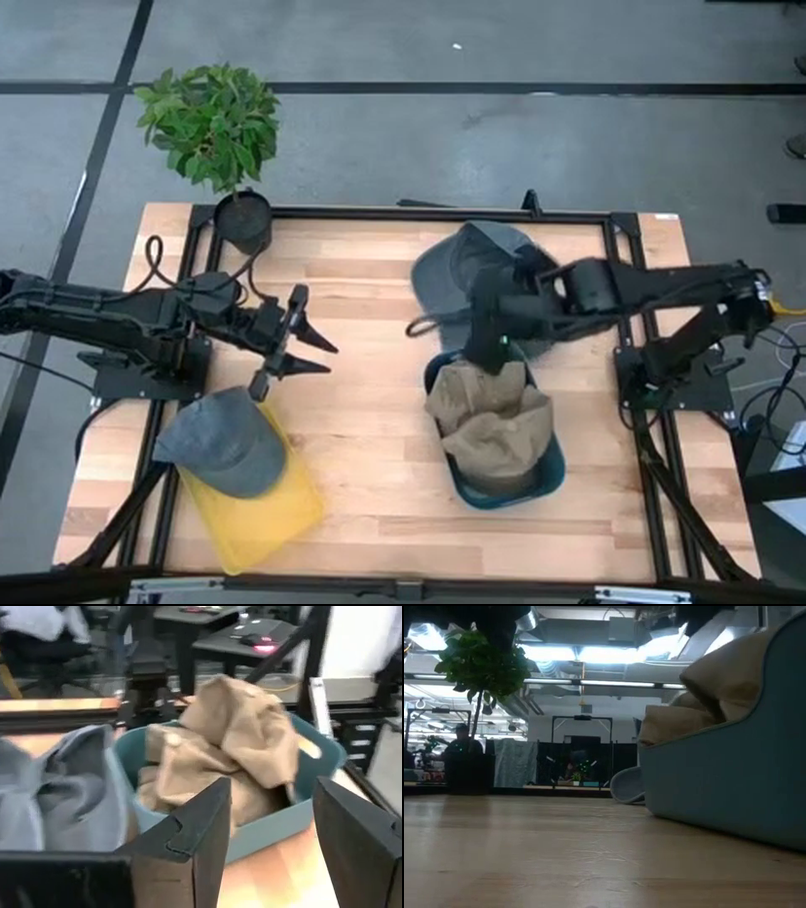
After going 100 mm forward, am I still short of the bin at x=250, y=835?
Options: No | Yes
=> Yes
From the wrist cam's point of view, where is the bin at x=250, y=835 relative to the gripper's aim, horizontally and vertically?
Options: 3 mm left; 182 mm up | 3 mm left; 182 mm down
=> 3 mm left; 182 mm down
